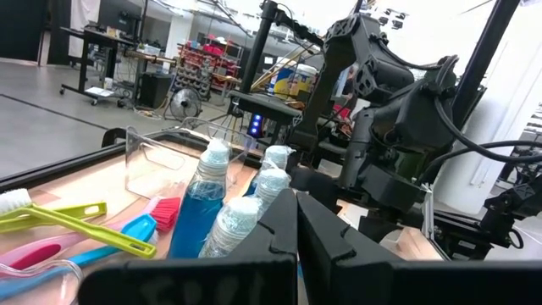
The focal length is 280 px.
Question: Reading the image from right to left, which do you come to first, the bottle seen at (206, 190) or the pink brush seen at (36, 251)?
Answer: the bottle

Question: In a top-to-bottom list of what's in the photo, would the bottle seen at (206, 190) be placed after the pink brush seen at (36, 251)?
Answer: no

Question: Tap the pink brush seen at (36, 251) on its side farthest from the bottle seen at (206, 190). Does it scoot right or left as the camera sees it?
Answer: right

